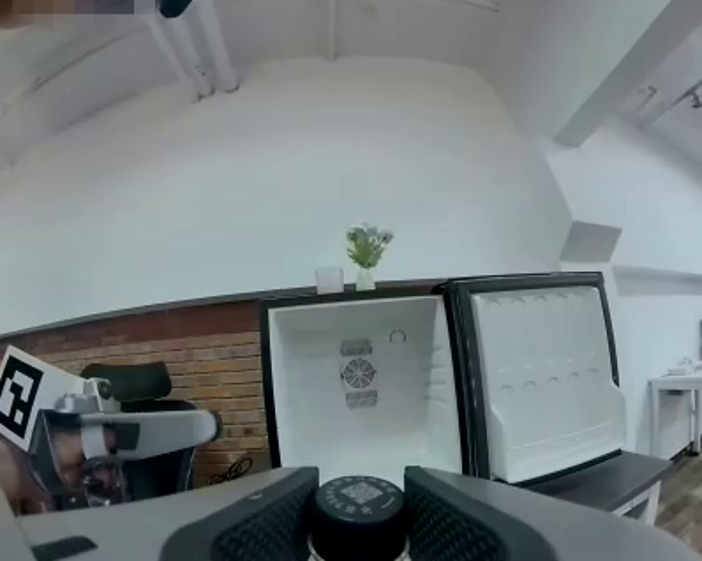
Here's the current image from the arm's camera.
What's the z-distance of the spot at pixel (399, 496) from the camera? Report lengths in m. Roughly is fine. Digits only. 0.08
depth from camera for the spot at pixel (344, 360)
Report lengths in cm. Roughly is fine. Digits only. 73
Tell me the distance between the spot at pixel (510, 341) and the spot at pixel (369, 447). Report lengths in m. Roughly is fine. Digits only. 0.47
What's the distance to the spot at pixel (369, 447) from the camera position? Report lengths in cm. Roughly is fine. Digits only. 64
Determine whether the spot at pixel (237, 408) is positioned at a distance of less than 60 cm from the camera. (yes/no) No
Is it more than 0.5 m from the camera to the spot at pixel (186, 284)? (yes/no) Yes
